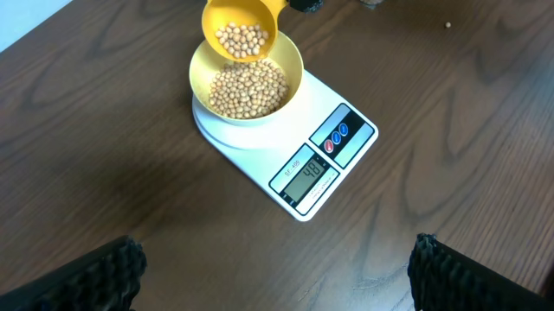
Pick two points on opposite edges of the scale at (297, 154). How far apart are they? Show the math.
True span ~ 15.0 cm
Opposite edges: (241, 170), (318, 79)
Span in pixels = sqrt((318 - 241)**2 + (170 - 79)**2) = 119 px
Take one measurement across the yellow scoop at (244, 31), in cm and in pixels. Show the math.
True span ~ 6.4 cm
Opposite edges: (203, 31), (277, 31)
Span in pixels = 277 - 203 = 74 px
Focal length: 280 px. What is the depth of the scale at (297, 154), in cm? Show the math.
Distance = focal length * true span / span in pixels = 280 * 15.0 / 119 = 35.3 cm
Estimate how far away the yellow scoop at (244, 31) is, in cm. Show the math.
Distance = focal length * true span / span in pixels = 280 * 6.4 / 74 = 24.2 cm
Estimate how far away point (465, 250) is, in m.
0.315
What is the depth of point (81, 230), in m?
0.316
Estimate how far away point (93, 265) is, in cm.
7.0
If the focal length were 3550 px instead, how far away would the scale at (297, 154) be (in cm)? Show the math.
Distance = focal length * true span / span in pixels = 3550 * 15.0 / 119 = 447.5 cm
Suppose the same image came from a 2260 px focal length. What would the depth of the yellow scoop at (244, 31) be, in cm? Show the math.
Distance = focal length * true span / span in pixels = 2260 * 6.4 / 74 = 195.5 cm
